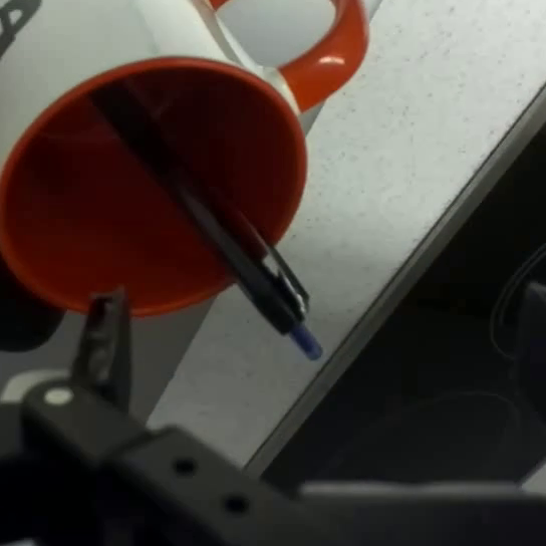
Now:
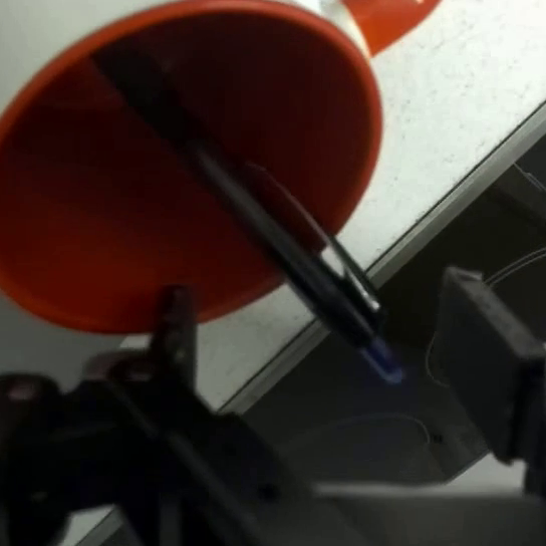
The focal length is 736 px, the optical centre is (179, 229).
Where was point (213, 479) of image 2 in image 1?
on the gripper
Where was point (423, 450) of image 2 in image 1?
[513, 425]
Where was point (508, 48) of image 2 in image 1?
[492, 46]
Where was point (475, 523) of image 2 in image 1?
on the gripper
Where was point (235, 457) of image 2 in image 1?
on the gripper
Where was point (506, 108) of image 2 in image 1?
[506, 97]
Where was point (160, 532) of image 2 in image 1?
on the gripper
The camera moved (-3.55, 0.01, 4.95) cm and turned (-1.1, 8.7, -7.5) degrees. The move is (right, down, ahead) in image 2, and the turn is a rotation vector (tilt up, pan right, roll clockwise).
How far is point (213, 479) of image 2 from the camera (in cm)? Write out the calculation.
In image 1: it moves with the camera, so can't triangulate
Estimated depth ≈ 8.9 cm
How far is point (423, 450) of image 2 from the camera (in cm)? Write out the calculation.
In image 1: (513, 425)
Lens distortion: small
Corrected for the turn = (513, 425) rotated by (1.1, -8.7, 7.5) degrees = (360, 433)
Disparity in x = 360 - 423 = -63 px
Pixels from centre = 360 - 179 = 181 px
Depth = (focal length · move right - pixels from centre · move ahead) / disparity = (736 · (-3.55) - 181 · 4.95) / (-63) = (-2612.8 - 895.95) / (-63) = -3508.75 / (-63) = 55.7 cm
